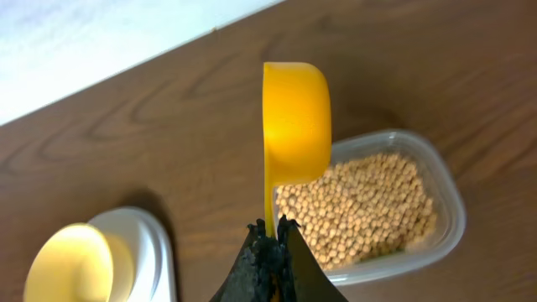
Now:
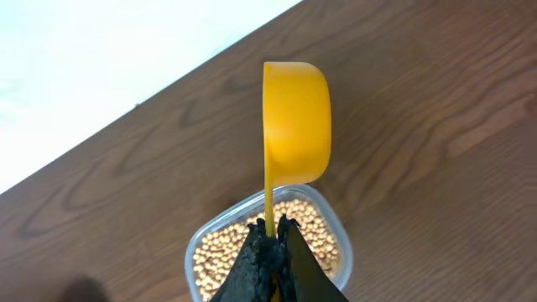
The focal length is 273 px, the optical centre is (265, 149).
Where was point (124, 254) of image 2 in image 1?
[187, 176]
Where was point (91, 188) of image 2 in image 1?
[159, 105]
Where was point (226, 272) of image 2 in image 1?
[309, 213]
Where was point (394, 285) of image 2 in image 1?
[482, 267]
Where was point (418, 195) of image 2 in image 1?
[530, 182]
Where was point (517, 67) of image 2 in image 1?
out of view
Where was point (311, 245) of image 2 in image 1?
[403, 205]
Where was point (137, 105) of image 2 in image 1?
[215, 29]
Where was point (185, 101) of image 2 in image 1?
[269, 33]
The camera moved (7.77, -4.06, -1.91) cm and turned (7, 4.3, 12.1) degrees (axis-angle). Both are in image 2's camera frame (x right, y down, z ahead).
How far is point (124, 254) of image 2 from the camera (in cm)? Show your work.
Same point in image 1: (187, 176)
Lens distortion: small
With the camera's turn undone = (187, 176) rotated by (-7, -4.3, -12.1) degrees = (174, 230)
Shift in x = 174 - 124 = 50 px
Pixels from centre = 174 - 265 = -91 px
Depth = (focal length · move right - pixels from centre · move ahead) / shift = (273 · 7.77 - (-91) · (-1.91)) / 50 = (2121.21 - 173.81) / 50 = 1947.4 / 50 = 38.9 cm
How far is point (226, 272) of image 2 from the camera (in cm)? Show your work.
Same point in image 1: (309, 213)
Lens distortion: small
With the camera's turn undone = (309, 213) rotated by (-7, -4.3, -12.1) degrees = (306, 239)
Shift in x = 306 - 226 = 80 px
Pixels from centre = 306 - 265 = 41 px
Depth = (focal length · move right - pixels from centre · move ahead) / shift = (273 · 7.77 - 41 · (-1.91)) / 80 = (2121.21 - (-78.31)) / 80 = 2199.52 / 80 = 27.5 cm
